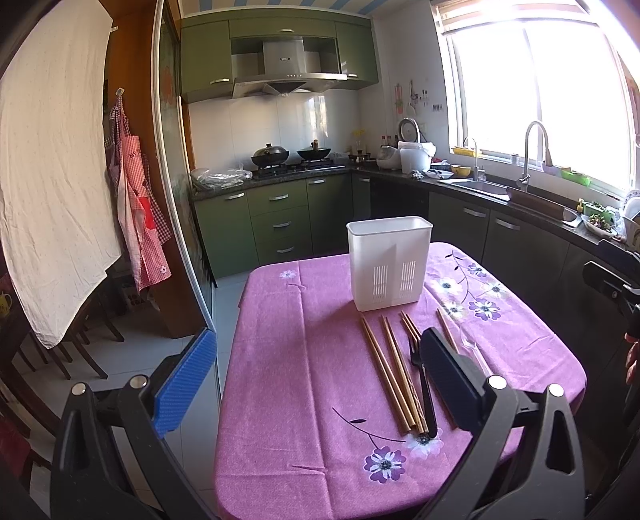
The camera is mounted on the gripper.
farther from lens, the apron at (140, 208) or the purple flowered tablecloth at (304, 380) ... apron
farther from lens, the spot at pixel (135, 353) or the white slotted utensil holder at (390, 262) ... spot at pixel (135, 353)
farther from lens, the black plastic fork at (422, 380) or the spot at pixel (283, 359) ... spot at pixel (283, 359)
farther from lens, the spot at pixel (386, 89) or the spot at pixel (148, 427) ... spot at pixel (386, 89)
farther from lens, the spot at pixel (321, 328) or the spot at pixel (291, 161) ... spot at pixel (291, 161)
the spot at pixel (423, 292) depth from viewpoint (cm) ... 48
distance between the black plastic fork at (422, 380) and the purple flowered tablecloth at (304, 380) (cm) ... 17
